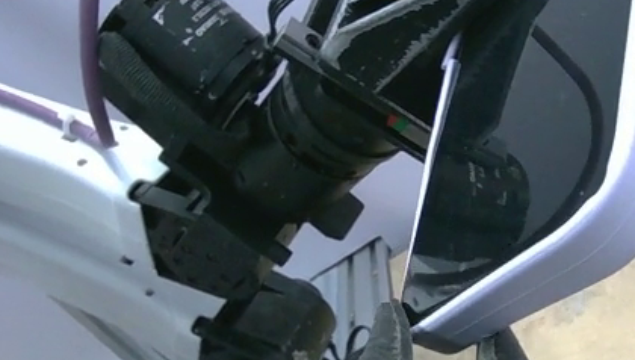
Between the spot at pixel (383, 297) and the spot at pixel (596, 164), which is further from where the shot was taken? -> spot at pixel (383, 297)
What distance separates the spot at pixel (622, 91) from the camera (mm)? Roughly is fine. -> 90
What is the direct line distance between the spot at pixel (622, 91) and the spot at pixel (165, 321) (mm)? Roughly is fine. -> 365
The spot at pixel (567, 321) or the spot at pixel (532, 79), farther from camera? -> spot at pixel (567, 321)
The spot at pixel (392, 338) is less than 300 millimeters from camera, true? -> yes
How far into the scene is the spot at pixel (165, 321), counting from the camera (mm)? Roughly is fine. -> 415
